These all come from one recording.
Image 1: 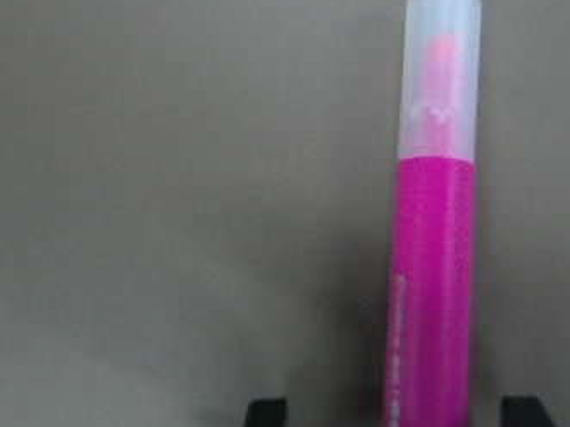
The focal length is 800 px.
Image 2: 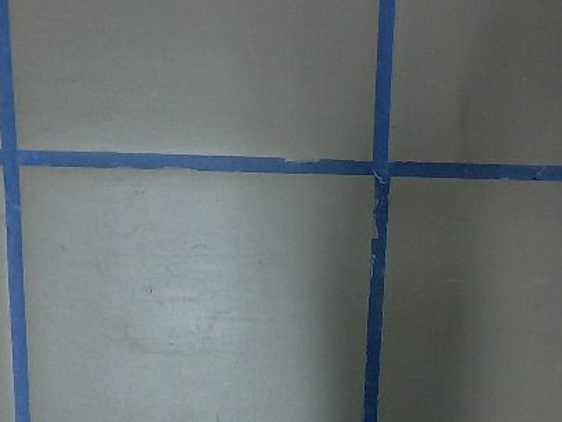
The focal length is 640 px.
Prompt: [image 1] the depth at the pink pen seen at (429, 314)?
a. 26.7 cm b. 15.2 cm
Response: b

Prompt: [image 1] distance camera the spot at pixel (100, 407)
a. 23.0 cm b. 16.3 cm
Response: b

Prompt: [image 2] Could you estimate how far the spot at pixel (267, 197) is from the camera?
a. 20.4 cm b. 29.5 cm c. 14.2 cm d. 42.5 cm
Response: d

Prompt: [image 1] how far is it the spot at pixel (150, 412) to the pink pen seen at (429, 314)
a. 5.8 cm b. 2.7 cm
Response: a

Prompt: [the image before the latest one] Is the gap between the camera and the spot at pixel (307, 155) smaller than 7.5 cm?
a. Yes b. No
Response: b

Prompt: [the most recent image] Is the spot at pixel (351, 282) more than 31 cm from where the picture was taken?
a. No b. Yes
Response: b

